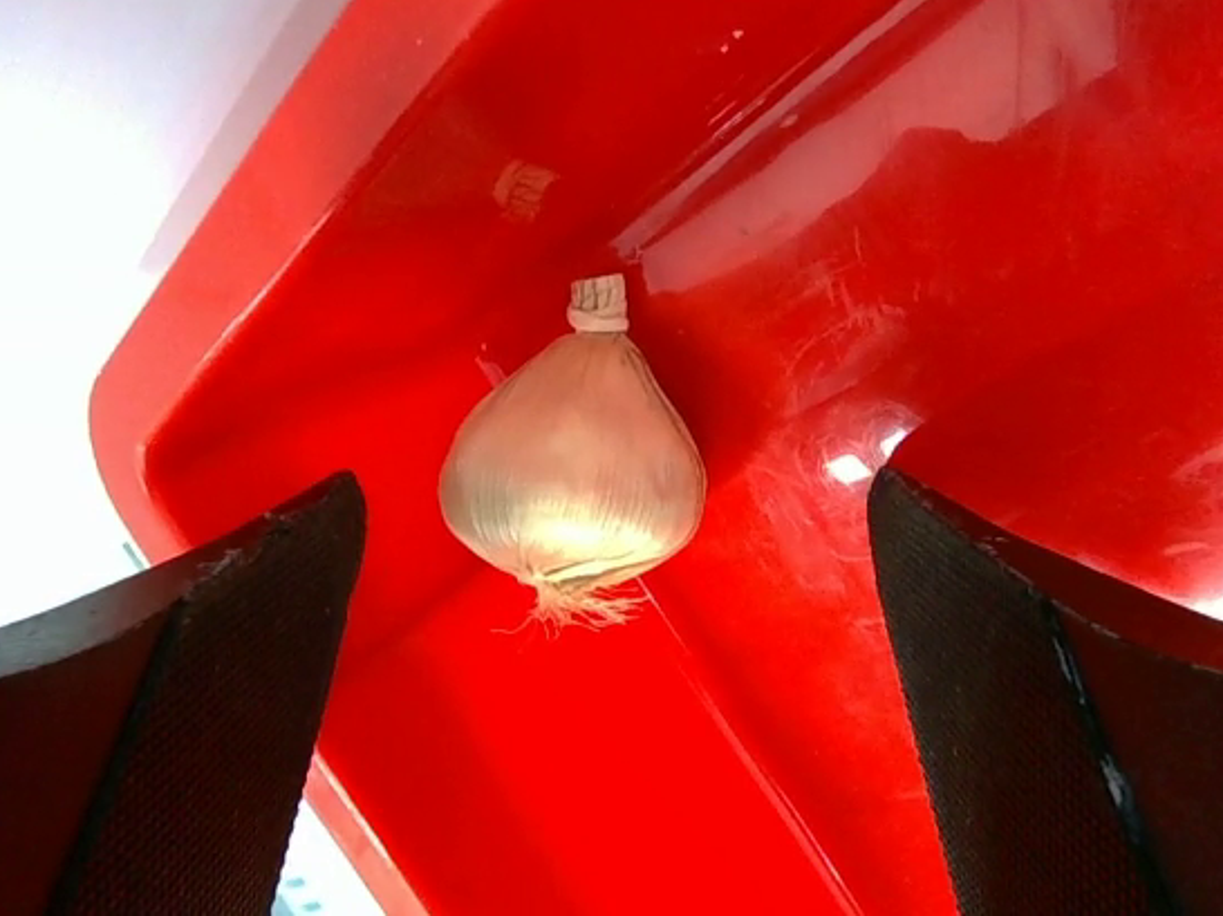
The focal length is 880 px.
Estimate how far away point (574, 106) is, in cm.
11.0
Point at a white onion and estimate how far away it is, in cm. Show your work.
Pixel: (572, 475)
Opposite edges: (504, 382), (691, 538)
Span in the image = sqrt((691 - 504)**2 + (538 - 382)**2) = 244 px
Physical span ~ 4.0 cm
Depth = focal length * physical span / span in the image = 880 * 4.0 / 244 = 14.4 cm
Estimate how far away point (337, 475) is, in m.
0.144
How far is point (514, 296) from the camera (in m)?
0.162
